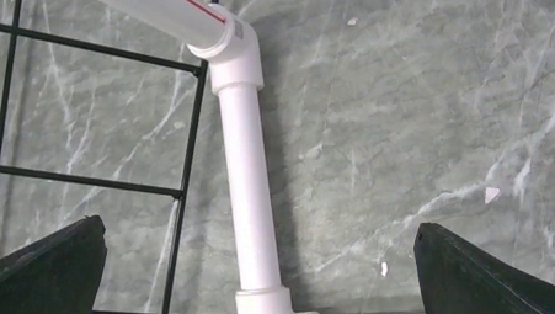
camera depth of the spot at <535, 9> ... 29cm.
3D distance between the spot at <409, 176> and the spot at <215, 176> ... 13cm.
camera depth of the spot at <409, 176> ... 32cm.
depth at the spot at <393, 182> ... 32cm.
depth of the spot at <435, 54> ... 31cm.
the spot at <516, 138> observed depth ... 29cm.
